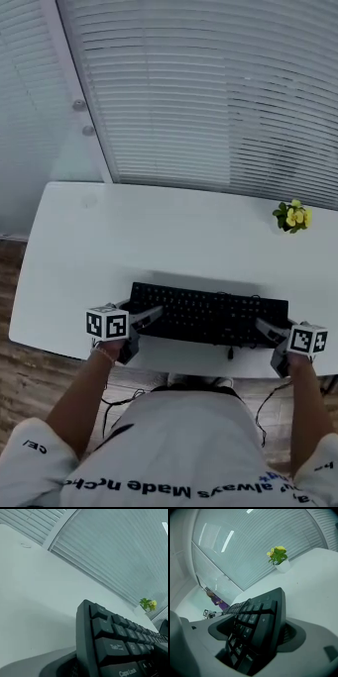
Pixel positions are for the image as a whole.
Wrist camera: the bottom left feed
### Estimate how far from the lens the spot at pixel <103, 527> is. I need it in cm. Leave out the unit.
38.8

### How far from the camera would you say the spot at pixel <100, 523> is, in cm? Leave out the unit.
37.9

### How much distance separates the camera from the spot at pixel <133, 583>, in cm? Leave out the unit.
51.6

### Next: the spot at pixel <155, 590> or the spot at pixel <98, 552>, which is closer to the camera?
spot at pixel <98, 552>

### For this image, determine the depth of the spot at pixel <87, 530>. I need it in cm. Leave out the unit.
40.6

